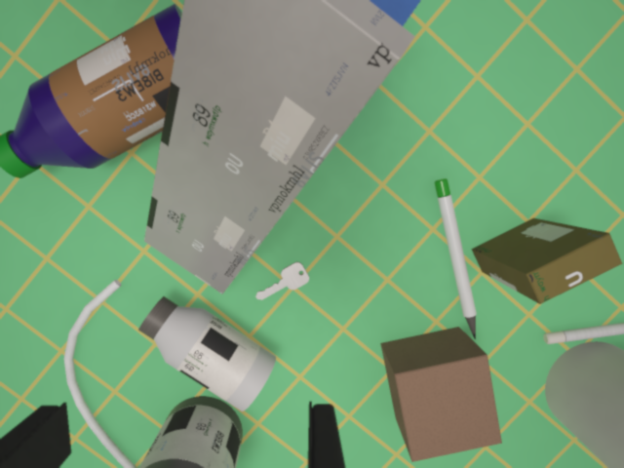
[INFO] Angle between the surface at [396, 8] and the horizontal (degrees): 0°
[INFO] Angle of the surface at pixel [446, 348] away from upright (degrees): 0°
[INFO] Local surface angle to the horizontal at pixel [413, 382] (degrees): 0°
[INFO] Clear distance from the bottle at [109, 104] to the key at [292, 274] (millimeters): 132 mm
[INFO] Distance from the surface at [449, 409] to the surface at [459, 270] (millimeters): 103 mm
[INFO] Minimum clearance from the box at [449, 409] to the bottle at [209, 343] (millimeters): 83 mm
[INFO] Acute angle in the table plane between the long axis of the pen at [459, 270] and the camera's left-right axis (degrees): 75°
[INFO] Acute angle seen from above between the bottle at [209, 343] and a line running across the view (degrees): 35°
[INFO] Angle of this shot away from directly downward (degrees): 8°
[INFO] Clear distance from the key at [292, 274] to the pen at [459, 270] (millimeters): 112 mm
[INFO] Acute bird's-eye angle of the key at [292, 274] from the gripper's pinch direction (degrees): 29°
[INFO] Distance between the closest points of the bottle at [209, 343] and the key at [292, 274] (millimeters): 29 mm
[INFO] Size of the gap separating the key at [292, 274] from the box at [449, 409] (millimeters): 78 mm
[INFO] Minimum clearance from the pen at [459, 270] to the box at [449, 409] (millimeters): 6 mm
